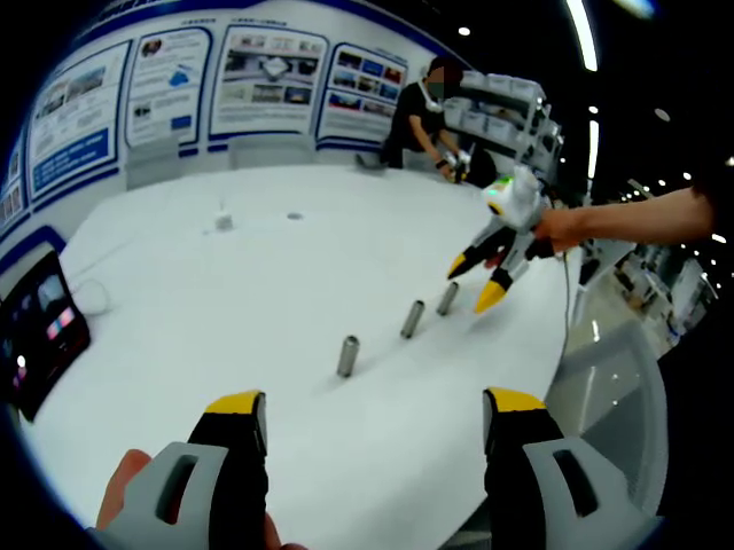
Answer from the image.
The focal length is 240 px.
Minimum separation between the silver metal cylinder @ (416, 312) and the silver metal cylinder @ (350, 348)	3.4 inches
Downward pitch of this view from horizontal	34 degrees
